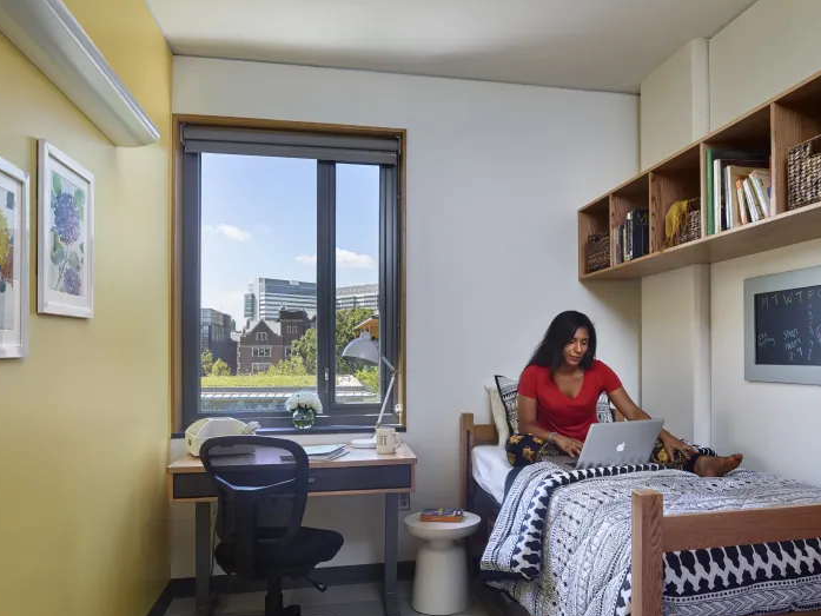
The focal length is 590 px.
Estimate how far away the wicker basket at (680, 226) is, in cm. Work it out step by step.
Endpoints: (680, 199), (680, 244)
Physical size ≈ 19.3 cm
Size in pixels = 244 - 199 = 45 px
Distance = focal length * physical size / size in pixels = 590 * 19.3 / 45 = 253.0 cm
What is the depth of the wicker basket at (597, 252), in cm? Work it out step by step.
Endpoints: (596, 232), (596, 271)
Physical size ≈ 22.2 cm
Size in pixels = 271 - 232 = 39 px
Distance = focal length * physical size / size in pixels = 590 * 22.2 / 39 = 335.8 cm
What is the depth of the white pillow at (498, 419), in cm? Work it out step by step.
Endpoints: (491, 385), (504, 447)
Physical size ≈ 35.0 cm
Size in pixels = sqrt((504 - 491)^2 + (447 - 385)^2) = 63 px
Distance = focal length * physical size / size in pixels = 590 * 35.0 / 63 = 327.8 cm
